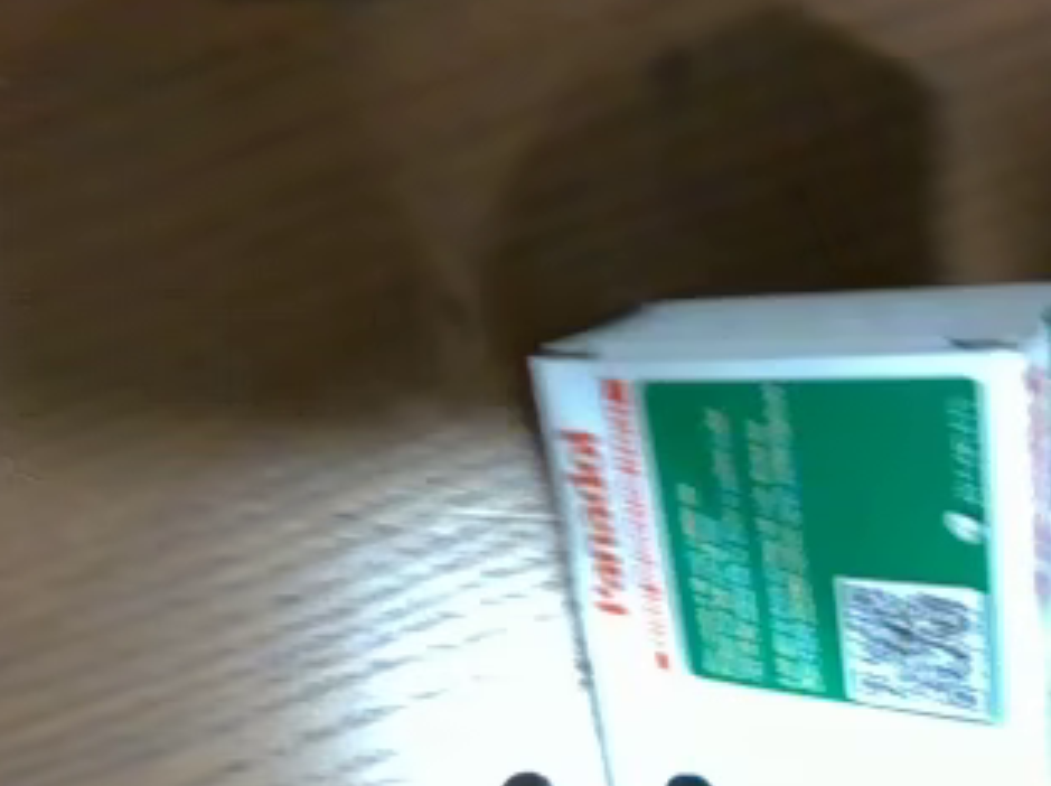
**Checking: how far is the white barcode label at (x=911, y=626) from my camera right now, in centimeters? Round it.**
10 cm

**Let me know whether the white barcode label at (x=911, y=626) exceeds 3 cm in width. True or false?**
false

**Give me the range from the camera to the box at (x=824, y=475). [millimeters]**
102 mm

